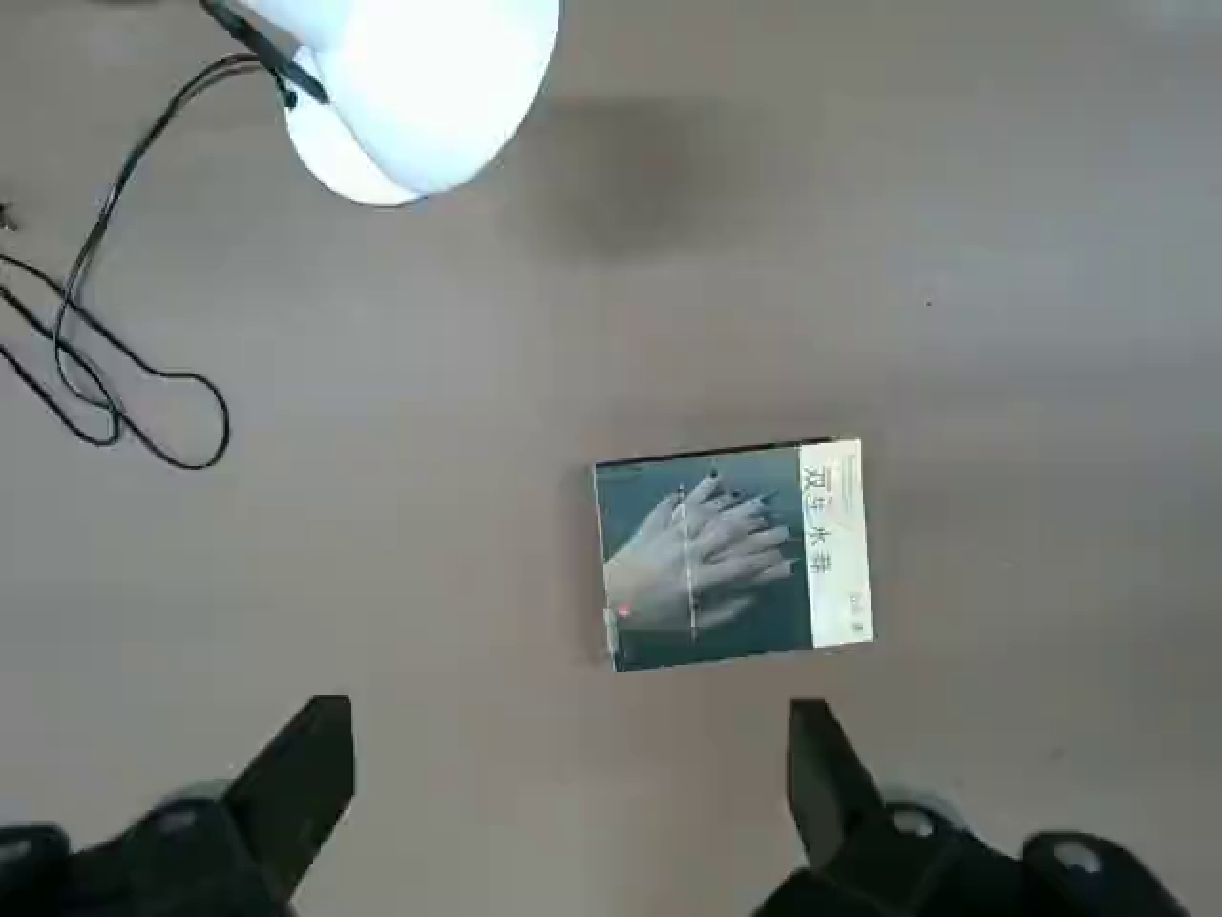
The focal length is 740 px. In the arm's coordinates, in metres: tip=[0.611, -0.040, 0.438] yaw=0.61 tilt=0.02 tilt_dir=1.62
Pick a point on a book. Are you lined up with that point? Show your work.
Book: pixel (736, 553)
Spot straight below the gripper: (606, 477)
Offset right in the picture ≈ 0.100 m
Offset up in the picture ≈ -0.060 m
Picture right, in the arm's axes = (cos(yaw), sin(yaw)) = (cos(0.61), sin(0.61)) = (0.820, 0.573)
Picture up, in the arm's axes = (-sin(yaw), cos(yaw)) = (-0.573, 0.820)
Move = offset right × picture right + offset up × picture up = 0.100 × (0.820, 0.573) + (-0.060) × (-0.573, 0.820) = (0.116, 0.008) m
Target = tip + move = (0.611, -0.040) + (0.116, 0.008) = (0.727, -0.032) m
Length of the move = √(0.116² + 0.008²) = 0.116 m
Lined up (within 0.02 m)? 0.116 ≥ 0.02, so no
